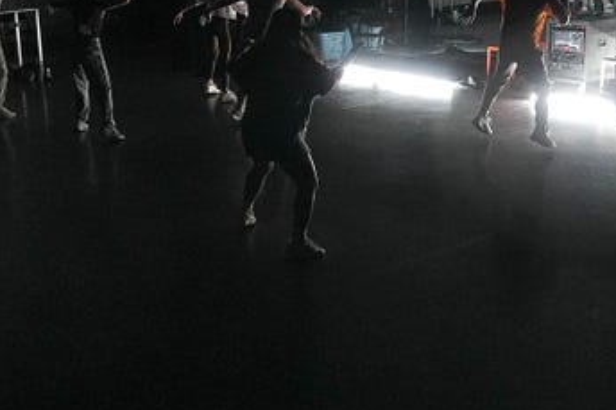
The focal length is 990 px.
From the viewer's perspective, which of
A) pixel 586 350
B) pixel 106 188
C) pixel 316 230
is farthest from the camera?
pixel 106 188

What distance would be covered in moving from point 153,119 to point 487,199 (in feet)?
15.3

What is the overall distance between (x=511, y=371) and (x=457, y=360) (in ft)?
0.86

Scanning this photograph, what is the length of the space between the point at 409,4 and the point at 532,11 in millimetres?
7488

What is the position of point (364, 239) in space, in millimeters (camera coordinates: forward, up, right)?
(6357, -220, 364)

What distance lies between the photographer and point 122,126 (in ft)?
33.7

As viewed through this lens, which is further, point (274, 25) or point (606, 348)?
point (274, 25)

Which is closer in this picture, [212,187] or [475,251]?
[475,251]

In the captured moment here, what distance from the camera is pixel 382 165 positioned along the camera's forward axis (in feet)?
27.2

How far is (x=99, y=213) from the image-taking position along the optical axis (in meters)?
7.06

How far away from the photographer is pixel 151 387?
438 centimetres

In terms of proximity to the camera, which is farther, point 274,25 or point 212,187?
point 212,187

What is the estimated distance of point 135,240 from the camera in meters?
6.45

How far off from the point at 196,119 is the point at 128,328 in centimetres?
577

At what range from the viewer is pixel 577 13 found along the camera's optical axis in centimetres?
1233

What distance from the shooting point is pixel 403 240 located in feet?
20.7

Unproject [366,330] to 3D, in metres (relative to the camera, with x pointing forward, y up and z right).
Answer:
(4.93, -0.63, 0.29)

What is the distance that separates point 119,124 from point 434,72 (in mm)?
4627

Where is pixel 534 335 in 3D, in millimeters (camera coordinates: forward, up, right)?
(4799, -640, 1110)

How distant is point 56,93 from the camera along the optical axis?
40.9 feet

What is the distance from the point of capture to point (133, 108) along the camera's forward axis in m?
11.3

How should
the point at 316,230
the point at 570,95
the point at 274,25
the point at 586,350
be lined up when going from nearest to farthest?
the point at 586,350
the point at 274,25
the point at 316,230
the point at 570,95

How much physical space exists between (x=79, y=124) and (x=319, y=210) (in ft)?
12.0
